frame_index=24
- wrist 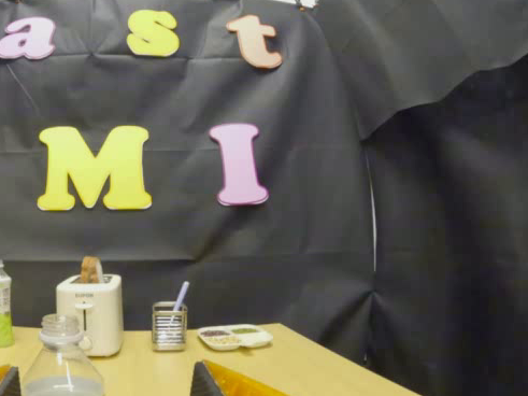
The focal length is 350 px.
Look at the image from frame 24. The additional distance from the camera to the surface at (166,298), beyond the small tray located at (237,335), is 0.167 m.
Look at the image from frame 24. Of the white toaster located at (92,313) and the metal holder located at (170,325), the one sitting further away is the metal holder.
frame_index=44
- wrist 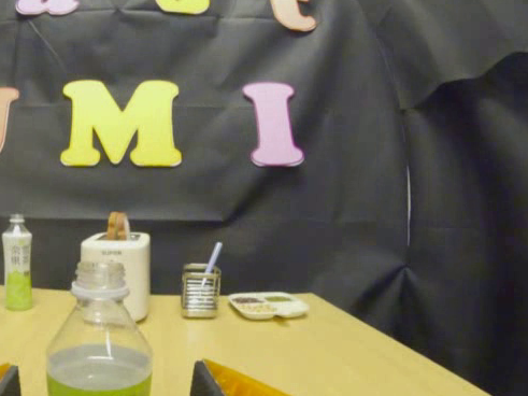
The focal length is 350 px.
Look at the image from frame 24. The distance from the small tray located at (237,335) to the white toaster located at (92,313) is 0.322 m.
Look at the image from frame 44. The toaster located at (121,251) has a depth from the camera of 0.540 m.
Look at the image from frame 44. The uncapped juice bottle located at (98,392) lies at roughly 0.113 m from the camera.
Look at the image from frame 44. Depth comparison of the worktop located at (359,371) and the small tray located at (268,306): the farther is the small tray.
